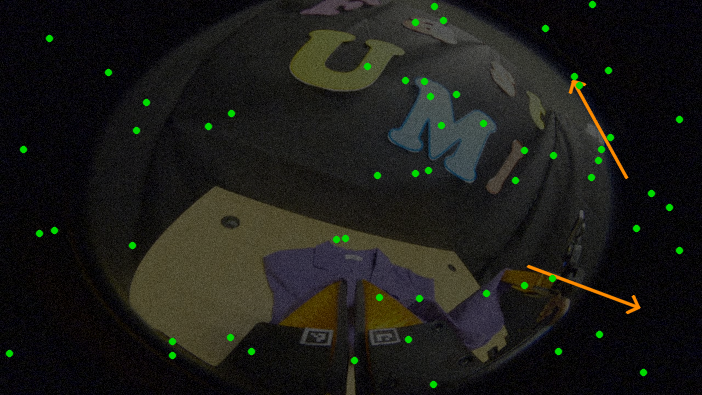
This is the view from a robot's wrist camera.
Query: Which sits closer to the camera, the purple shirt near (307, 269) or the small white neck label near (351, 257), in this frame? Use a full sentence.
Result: Between the small white neck label near (351, 257) and the purple shirt near (307, 269), the nearer to the camera turns out to be the purple shirt.
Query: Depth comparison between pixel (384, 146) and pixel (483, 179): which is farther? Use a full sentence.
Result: Depth comparison of pixel (384, 146) and pixel (483, 179): the farther is pixel (483, 179).
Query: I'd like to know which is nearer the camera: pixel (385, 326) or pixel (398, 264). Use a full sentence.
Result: Of pixel (385, 326) and pixel (398, 264), the lower depth value goes to pixel (385, 326).
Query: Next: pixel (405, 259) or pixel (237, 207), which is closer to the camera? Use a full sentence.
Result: For pixel (405, 259) versus pixel (237, 207), closer to the camera is pixel (237, 207).
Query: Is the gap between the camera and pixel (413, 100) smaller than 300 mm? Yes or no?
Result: No.
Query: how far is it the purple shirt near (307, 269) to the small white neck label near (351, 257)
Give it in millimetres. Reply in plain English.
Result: Straight-line distance, the purple shirt near (307, 269) to the small white neck label near (351, 257): 142 mm.
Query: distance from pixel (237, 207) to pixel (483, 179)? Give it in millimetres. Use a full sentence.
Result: The estimated distance from pixel (483, 179) to pixel (237, 207) is 947 mm.
